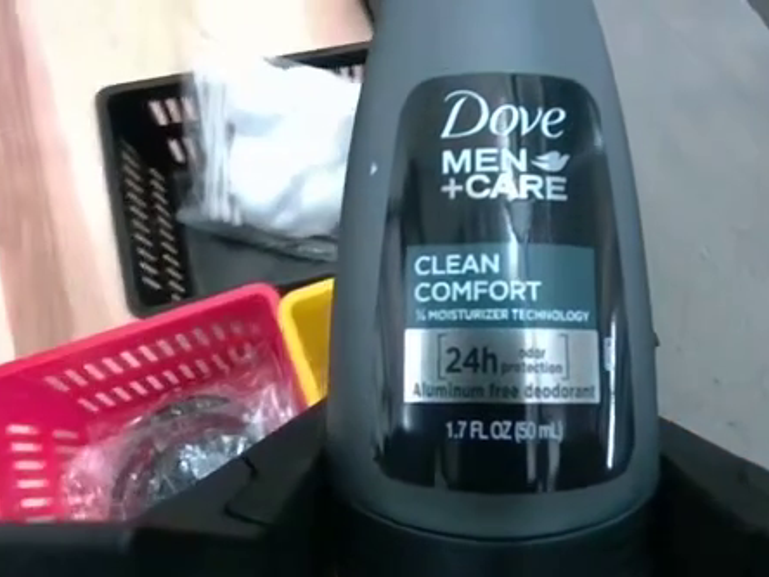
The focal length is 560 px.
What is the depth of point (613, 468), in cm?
7.2
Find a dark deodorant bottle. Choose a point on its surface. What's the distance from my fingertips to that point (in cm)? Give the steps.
Where the fingertips would meet: pixel (478, 410), depth ≈ 10.9 cm
Dark deodorant bottle: pixel (496, 449), depth ≈ 6.9 cm
Forward = object depth - fingertip depth = 6.9 - 10.9 = -4.0 cm
Right of the fingertips ≈ -0.2 cm
Down from the fingertips ≈ -0.2 cm
Distance = sqrt(forward^2 + right^2 + down^2) = sqrt((-4.0)^2 + (-0.2)^2 + (-0.2)^2) = 4.0 cm
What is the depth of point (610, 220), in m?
0.075
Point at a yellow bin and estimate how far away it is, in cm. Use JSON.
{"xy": [307, 304], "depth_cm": 22.2}
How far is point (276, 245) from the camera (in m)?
0.283
